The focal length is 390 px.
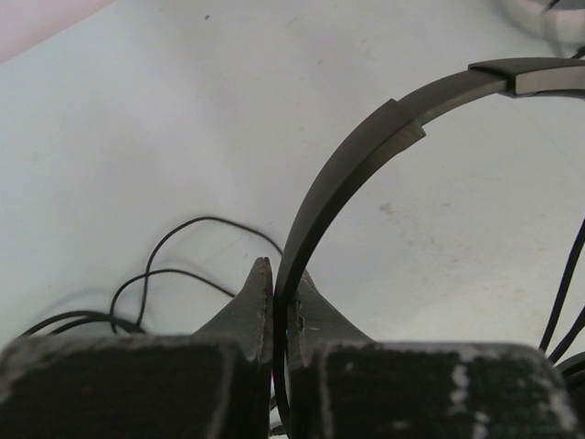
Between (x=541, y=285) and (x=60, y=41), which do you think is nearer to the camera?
(x=541, y=285)

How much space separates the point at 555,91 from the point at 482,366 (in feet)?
0.243

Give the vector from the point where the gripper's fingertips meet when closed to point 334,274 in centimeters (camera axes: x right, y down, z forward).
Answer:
(4.3, 3.5, 22.6)

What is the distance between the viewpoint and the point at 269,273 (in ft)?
0.409

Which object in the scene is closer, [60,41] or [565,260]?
[565,260]

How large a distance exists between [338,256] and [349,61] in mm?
221

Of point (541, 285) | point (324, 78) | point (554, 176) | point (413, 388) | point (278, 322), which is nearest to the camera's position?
point (413, 388)

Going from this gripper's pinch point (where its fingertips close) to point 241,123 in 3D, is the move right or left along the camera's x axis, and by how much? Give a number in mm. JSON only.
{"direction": "left", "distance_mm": 53}

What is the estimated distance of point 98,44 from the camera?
1.682 feet

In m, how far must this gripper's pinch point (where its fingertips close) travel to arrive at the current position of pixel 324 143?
0.287

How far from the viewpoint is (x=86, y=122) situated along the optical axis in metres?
0.479

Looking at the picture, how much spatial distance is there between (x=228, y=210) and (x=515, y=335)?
0.952ft

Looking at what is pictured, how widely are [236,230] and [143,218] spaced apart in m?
0.109

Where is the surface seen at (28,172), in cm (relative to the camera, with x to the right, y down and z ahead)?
(-32.2, -5.7, 47.2)

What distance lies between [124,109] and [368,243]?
33.3cm

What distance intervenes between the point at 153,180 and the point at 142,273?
0.105 metres

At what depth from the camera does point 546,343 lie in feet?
1.077

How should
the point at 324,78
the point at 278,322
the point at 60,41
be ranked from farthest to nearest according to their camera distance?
the point at 60,41 > the point at 324,78 > the point at 278,322

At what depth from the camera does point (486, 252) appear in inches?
14.09

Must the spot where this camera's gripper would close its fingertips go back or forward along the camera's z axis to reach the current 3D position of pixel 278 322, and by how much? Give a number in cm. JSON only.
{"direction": "back", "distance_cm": 6.3}

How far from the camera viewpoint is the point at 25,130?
1.613ft

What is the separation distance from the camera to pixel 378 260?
1.222 ft

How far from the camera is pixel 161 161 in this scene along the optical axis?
0.444m

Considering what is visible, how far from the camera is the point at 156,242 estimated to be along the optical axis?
416 millimetres

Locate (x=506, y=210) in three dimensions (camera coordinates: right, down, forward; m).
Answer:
(0.199, -0.008, 0.365)

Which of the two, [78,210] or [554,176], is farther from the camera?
[78,210]

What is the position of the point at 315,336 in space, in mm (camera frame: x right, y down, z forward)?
(5, 23, 77)
